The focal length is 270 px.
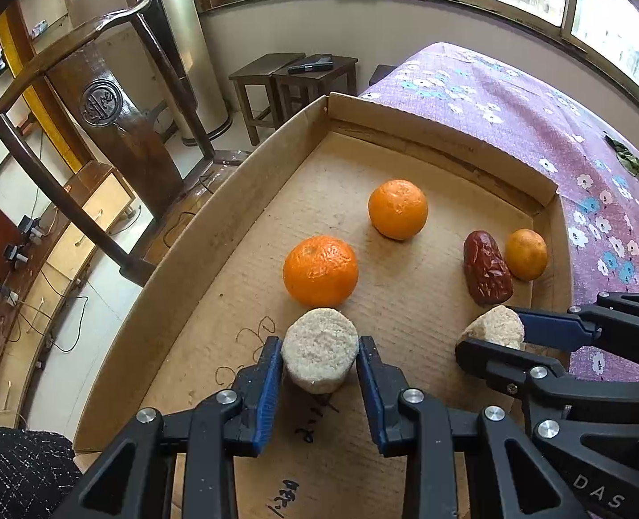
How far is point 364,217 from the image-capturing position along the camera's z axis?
0.570ft

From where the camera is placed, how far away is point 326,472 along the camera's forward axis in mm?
101

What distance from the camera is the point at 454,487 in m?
0.039

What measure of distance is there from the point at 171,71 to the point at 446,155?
62.4 cm

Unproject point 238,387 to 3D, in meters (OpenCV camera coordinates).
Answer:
(-0.028, 0.044, 0.084)

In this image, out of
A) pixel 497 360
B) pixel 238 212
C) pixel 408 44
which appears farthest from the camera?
pixel 408 44

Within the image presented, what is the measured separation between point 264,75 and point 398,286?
1.290m

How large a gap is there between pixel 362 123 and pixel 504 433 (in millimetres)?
219

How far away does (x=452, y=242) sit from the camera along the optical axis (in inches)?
6.46

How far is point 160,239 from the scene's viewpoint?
536 millimetres

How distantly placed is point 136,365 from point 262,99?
167.2 centimetres

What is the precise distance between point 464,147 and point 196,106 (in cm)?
172.1

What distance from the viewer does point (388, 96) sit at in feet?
0.883

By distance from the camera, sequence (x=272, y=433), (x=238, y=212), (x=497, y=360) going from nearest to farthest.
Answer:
(x=497, y=360) → (x=272, y=433) → (x=238, y=212)

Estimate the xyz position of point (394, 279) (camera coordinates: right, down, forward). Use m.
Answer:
(0.043, 0.011, 0.151)

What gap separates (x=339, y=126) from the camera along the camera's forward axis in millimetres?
216

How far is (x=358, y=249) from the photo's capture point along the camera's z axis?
0.529 feet

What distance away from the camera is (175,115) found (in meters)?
1.448

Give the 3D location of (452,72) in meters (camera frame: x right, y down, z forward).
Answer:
(0.217, -0.312, 0.333)

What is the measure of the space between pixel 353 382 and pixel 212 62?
6.697ft

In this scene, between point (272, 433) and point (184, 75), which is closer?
point (272, 433)

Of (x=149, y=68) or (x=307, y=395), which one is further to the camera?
(x=149, y=68)

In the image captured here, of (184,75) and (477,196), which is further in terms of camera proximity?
(184,75)
